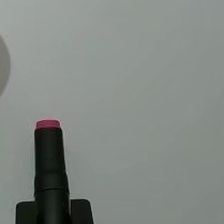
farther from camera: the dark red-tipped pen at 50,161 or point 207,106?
point 207,106
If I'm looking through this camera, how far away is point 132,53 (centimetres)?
25.7 centimetres
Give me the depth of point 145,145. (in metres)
0.228 metres
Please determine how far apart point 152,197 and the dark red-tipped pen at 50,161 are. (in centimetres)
6.8 centimetres
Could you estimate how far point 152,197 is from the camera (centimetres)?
21.5 centimetres
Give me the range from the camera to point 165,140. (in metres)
0.233 metres
